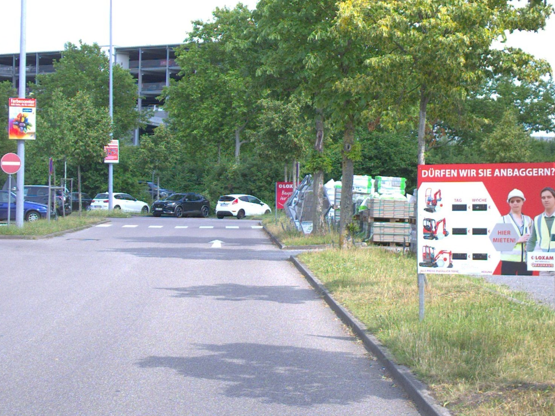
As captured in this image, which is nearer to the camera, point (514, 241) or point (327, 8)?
point (514, 241)

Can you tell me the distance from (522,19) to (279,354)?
617 centimetres

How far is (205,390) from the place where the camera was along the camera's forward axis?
973 centimetres

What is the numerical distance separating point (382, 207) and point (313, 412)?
23.7 meters

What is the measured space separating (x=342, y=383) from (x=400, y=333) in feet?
6.67

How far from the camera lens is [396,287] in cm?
1760

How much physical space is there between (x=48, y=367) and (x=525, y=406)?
437 cm

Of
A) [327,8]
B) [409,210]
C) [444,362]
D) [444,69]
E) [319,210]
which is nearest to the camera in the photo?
[444,362]

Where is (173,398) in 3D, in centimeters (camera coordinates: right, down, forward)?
(-75, 137, 924)

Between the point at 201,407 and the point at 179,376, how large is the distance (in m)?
1.34

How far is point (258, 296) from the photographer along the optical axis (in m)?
18.3

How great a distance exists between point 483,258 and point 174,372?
3.09 metres

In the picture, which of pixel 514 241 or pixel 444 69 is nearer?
pixel 514 241

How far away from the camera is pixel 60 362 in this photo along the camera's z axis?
11209 mm

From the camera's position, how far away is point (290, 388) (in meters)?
9.88

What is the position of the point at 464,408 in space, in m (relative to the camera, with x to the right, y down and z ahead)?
(1.22, 1.30, 8.39)

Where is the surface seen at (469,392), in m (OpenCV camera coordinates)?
(1.32, 1.26, 8.88)

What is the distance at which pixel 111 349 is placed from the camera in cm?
1209

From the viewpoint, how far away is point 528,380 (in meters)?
9.26

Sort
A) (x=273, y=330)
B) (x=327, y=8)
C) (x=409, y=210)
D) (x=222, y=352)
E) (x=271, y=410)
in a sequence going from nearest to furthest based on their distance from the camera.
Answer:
(x=271, y=410)
(x=222, y=352)
(x=273, y=330)
(x=327, y=8)
(x=409, y=210)

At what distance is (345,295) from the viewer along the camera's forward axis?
17.1 meters

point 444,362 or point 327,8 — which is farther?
point 327,8

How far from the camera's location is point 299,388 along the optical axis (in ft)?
32.4
